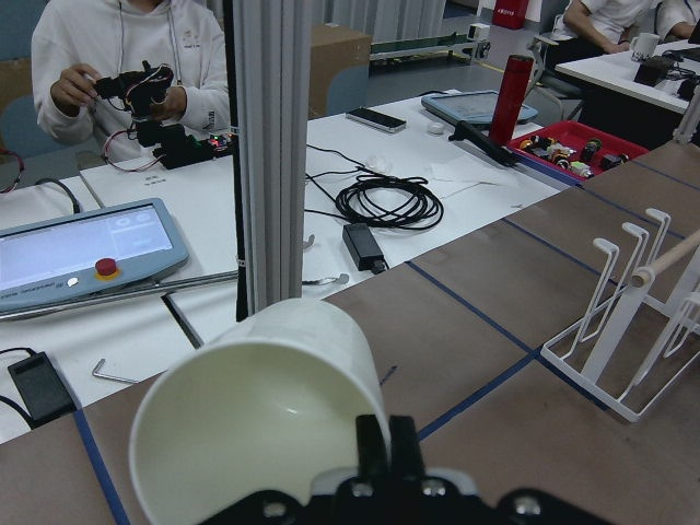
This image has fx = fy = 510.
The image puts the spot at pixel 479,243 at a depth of 842 mm.
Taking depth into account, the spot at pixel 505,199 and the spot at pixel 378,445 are 1069 mm apart.
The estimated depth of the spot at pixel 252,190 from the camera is 496 mm.
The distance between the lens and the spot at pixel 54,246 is 814 mm.
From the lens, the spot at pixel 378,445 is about 136 mm away.
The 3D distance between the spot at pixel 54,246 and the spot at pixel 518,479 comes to 758 mm.
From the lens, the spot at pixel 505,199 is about 1134 mm away.
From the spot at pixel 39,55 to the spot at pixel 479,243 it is 1189 mm.
